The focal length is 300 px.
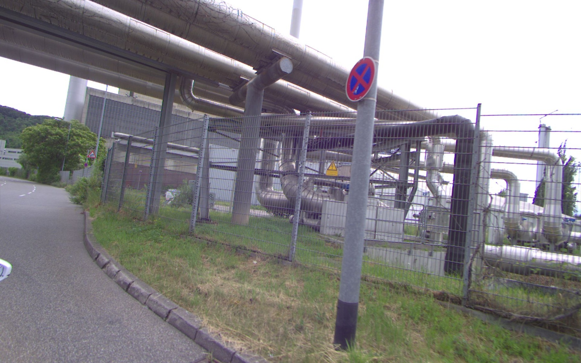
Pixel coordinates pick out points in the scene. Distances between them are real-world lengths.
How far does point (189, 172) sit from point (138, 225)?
241cm

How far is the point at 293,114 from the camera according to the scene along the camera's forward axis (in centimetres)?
526

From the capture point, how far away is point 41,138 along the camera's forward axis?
5476 cm

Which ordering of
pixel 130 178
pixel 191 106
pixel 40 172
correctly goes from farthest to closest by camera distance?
pixel 40 172 > pixel 191 106 > pixel 130 178

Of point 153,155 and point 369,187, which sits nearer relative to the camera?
point 369,187

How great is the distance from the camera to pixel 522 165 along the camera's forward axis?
367cm

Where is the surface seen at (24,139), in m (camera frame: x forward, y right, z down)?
(52.26, -46.73, -8.41)

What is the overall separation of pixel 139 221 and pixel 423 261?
797cm

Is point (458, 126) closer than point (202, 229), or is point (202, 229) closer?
point (458, 126)

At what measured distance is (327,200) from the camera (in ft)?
32.5

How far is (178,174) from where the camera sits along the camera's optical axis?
6.90 meters

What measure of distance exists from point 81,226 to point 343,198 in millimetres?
8607

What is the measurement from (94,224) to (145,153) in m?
2.25

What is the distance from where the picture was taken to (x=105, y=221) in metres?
8.07

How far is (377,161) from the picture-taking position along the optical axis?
4.42 meters

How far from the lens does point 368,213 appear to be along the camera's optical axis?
9.31 feet

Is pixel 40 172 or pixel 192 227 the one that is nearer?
pixel 192 227

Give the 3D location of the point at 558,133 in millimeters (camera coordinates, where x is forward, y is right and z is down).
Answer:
(3583, 3201, -648)

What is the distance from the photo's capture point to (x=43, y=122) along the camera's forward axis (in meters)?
55.1

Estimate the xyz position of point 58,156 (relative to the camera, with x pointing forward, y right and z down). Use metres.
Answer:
(61.67, -48.24, -6.67)

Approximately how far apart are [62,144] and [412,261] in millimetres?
80010

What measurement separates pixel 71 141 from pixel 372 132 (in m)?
67.4

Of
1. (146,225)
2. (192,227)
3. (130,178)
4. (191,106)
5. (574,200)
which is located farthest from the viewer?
(191,106)
